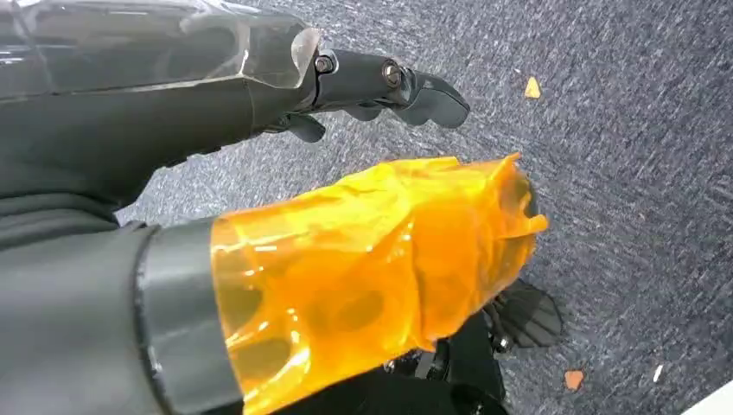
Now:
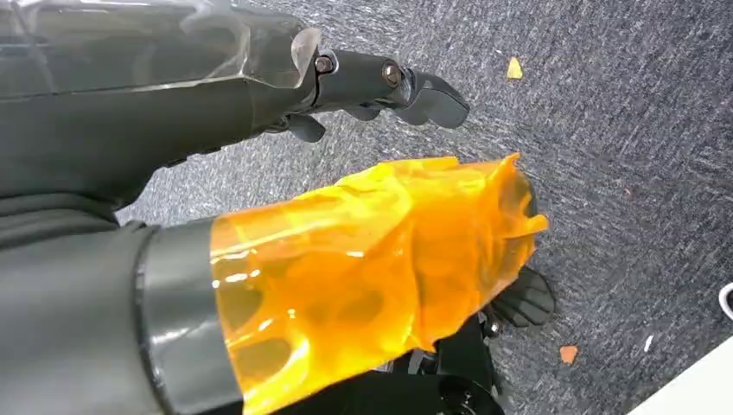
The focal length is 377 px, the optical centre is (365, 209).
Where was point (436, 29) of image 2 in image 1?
[456, 46]
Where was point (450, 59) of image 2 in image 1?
[469, 75]
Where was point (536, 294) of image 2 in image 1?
[543, 315]
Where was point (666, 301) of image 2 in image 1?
[678, 330]
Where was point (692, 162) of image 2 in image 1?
[709, 191]
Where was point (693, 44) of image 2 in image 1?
[713, 74]
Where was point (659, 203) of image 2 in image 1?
[673, 230]
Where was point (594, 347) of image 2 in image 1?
[600, 374]
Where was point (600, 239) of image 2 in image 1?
[611, 263]
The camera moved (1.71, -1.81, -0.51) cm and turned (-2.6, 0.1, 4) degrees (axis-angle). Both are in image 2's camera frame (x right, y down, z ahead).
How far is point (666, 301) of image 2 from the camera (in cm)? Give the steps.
Same point in image 1: (678, 330)
Lens distortion: small
Without the rotation = (678, 330) rotated by (2.6, -0.1, -4) degrees = (680, 290)
Parallax in x = 680 − 666 = 14 px
Pixels from centre = 680 − 365 = 315 px
Depth = (focal length × move right − pixels from centre × move ahead) / parallax = (377 × 1.71 − 315 × (-0.51)) / 14 = (644.67 − (-160.65)) / 14 = 805.32 / 14 = 57.5 cm
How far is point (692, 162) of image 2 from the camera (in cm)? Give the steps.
Same point in image 1: (709, 191)
Lens distortion: small
Without the rotation = (709, 191) rotated by (2.6, -0.1, -4) degrees = (707, 150)
Parallax in x = 707 − 692 = 15 px
Pixels from centre = 707 − 365 = 342 px
Depth = (focal length × move right − pixels from centre × move ahead) / parallax = (377 × 1.71 − 342 × (-0.51)) / 15 = (644.67 − (-174.42)) / 15 = 819.09 / 15 = 54.6 cm
